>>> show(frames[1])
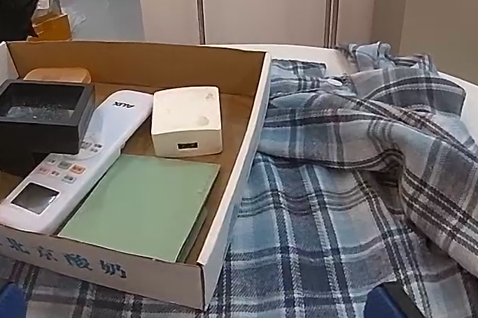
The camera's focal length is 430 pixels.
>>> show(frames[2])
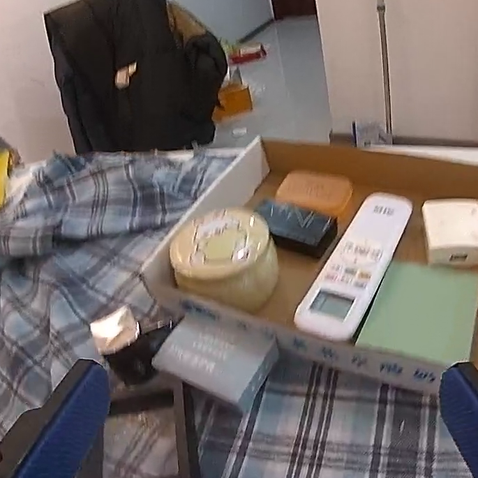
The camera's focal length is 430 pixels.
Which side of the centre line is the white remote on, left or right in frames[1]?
Left
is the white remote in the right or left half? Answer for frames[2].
Right
